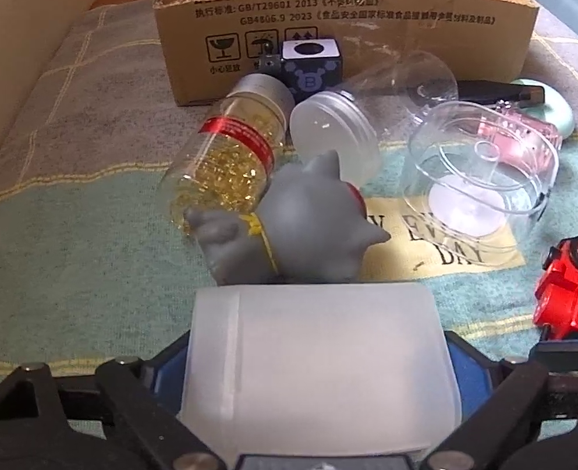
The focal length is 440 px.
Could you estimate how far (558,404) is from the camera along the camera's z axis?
7.8 centimetres

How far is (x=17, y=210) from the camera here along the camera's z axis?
24.0 cm

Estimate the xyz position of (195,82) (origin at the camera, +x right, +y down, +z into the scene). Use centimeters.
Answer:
(-6.3, -10.0, 27.1)

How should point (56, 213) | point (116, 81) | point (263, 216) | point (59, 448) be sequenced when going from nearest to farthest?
1. point (59, 448)
2. point (263, 216)
3. point (56, 213)
4. point (116, 81)

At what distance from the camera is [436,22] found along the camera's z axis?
244 mm

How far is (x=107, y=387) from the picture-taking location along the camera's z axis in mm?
85

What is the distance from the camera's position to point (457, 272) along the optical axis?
19.8 cm

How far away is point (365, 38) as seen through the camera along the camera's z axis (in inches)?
9.96

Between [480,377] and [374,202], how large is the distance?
5.28 inches

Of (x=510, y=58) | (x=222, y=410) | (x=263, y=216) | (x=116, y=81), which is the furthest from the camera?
(x=116, y=81)

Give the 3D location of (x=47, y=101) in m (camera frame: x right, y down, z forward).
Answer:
(-0.204, -0.110, 0.311)

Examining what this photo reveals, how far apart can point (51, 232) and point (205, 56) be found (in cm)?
14.2

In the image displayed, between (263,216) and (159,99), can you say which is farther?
(159,99)

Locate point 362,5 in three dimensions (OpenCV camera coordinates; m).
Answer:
(0.042, -0.139, 0.234)

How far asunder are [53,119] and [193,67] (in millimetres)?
125

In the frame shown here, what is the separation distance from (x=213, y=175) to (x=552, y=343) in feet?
0.537

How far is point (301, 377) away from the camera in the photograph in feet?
0.389

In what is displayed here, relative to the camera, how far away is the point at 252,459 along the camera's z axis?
6.2cm

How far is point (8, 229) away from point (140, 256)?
10.3 cm

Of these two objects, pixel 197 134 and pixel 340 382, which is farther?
pixel 197 134

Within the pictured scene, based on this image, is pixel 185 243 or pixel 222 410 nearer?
pixel 222 410

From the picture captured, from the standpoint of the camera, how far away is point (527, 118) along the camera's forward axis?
22.5cm

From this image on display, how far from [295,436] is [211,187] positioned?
0.118 metres
